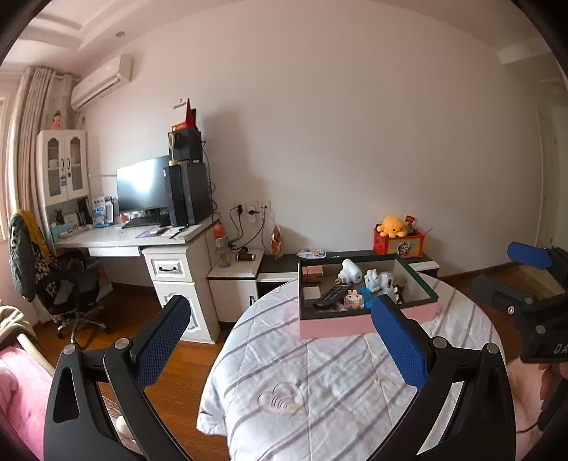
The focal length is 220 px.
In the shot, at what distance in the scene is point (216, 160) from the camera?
4.578 ft

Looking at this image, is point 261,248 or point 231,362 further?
point 261,248

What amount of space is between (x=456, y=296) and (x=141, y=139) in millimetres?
2042

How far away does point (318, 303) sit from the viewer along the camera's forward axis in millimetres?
399

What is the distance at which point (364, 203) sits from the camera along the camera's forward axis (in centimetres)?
140.4

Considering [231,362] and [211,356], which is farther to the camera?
[211,356]

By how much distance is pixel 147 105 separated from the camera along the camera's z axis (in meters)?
1.31

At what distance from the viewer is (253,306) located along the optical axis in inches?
18.62

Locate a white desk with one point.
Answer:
(142,241)

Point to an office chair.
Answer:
(64, 287)

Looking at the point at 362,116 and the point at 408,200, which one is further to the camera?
the point at 408,200

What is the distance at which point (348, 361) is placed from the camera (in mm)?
293

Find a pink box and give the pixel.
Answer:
(369, 325)

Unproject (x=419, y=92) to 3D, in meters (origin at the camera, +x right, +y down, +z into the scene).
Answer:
(1.069, -1.065, 1.139)

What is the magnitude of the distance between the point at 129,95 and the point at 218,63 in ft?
2.82

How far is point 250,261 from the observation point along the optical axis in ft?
4.42

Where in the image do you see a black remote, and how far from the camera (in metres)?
(332, 296), 0.419 metres

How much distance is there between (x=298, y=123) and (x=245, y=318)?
1267 mm

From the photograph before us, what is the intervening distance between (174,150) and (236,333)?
1127 millimetres

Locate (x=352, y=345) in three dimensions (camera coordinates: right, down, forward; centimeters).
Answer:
(12.7, 19.3, 32.4)

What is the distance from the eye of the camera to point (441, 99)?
3.683 ft
